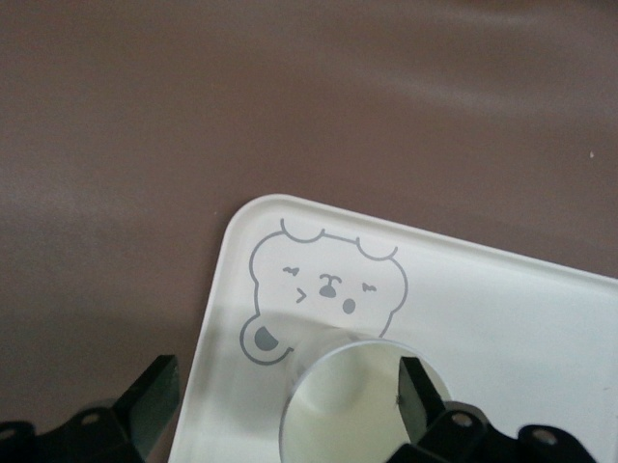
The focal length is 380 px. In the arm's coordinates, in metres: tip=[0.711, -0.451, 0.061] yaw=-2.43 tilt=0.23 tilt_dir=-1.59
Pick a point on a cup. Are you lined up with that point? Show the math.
Cup: pixel (340, 419)
Going straight down, the gripper lands at: (278, 346)
Error right in the image ≈ 0.036 m
Error up in the image ≈ -0.044 m
Image right, in the arm's axes = (cos(yaw), sin(yaw)) = (cos(-2.43), sin(-2.43)) = (-0.757, -0.653)
Image up, in the arm's axes = (-sin(yaw), cos(yaw)) = (0.653, -0.757)
Move = error right × image right + error up × image up = 0.036 × (-0.757, -0.653) + (-0.044) × (0.653, -0.757) = (-0.056, 0.010) m
Goal = tip + move = (0.711, -0.451) + (-0.056, 0.010) = (0.655, -0.441) m
Distance to move = √((-0.056)² + 0.010²) = 0.057 m
Lined up (within 0.02 m)? 0.057 ≥ 0.02, so no
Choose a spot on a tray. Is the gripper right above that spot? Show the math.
Tray: pixel (516, 330)
Going straight down, the gripper lands at: (278, 346)
Error right in the image ≈ 0.162 m
Error up in the image ≈ 0.001 m
Image right, in the arm's axes = (cos(yaw), sin(yaw)) = (cos(-2.43), sin(-2.43)) = (-0.757, -0.653)
Image up, in the arm's axes = (-sin(yaw), cos(yaw)) = (0.653, -0.757)
Move = error right × image right + error up × image up = 0.162 × (-0.757, -0.653) + 0.001 × (0.653, -0.757) = (-0.122, -0.107) m
Goal = tip + move = (0.711, -0.451) + (-0.122, -0.107) = (0.589, -0.558) m
Distance to move = √((-0.122)² + (-0.107)²) = 0.162 m
Lined up (within 0.02 m)? 0.162 ≥ 0.02, so no
